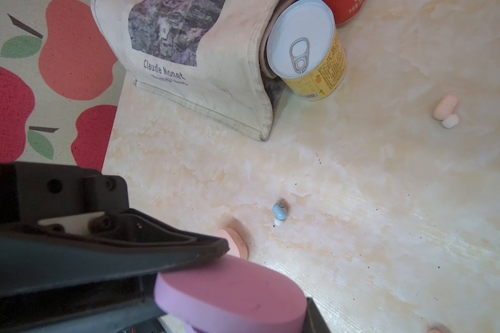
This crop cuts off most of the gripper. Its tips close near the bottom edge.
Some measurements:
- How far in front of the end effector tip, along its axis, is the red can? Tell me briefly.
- Estimated 0.240 m.
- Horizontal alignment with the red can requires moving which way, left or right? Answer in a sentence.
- It's right for the red can.
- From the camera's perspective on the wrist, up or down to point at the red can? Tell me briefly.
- Up, toward the red can.
